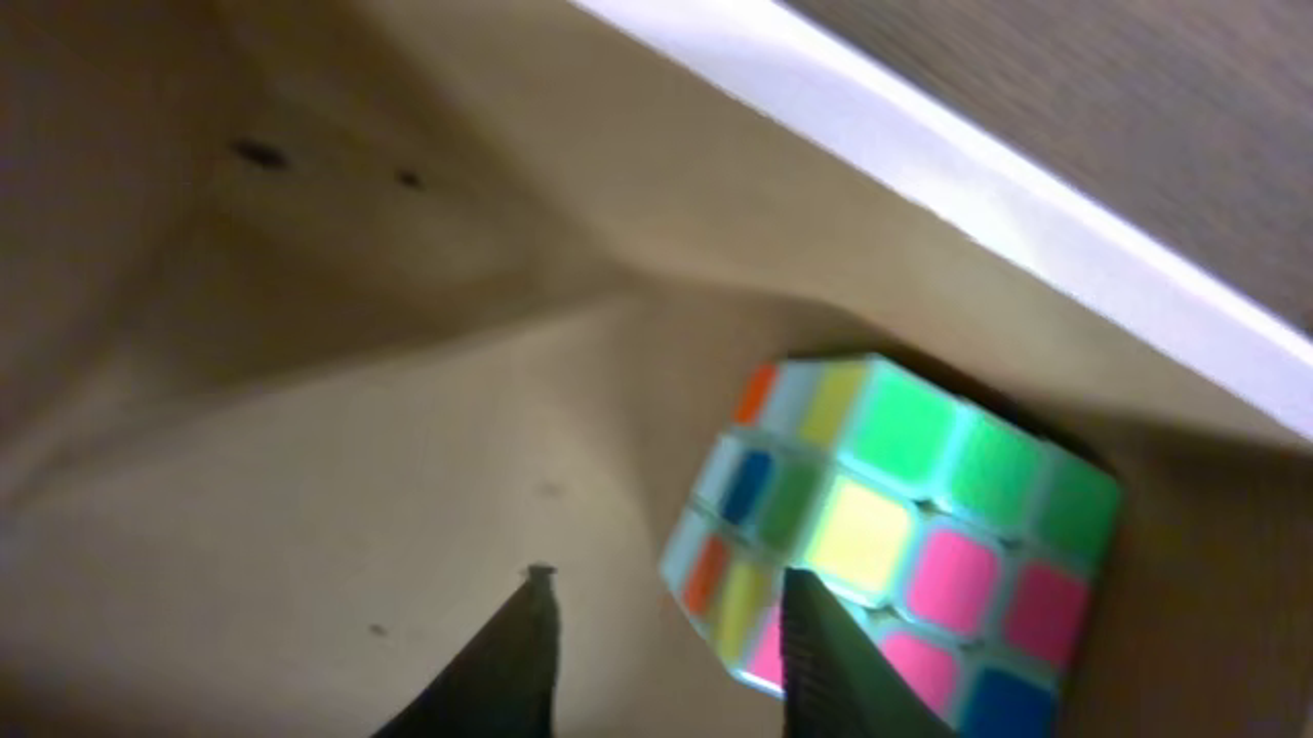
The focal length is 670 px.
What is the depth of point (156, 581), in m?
0.14
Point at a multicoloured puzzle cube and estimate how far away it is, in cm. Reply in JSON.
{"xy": [872, 484], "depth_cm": 10.8}
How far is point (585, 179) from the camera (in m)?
0.12
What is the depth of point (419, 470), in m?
0.15
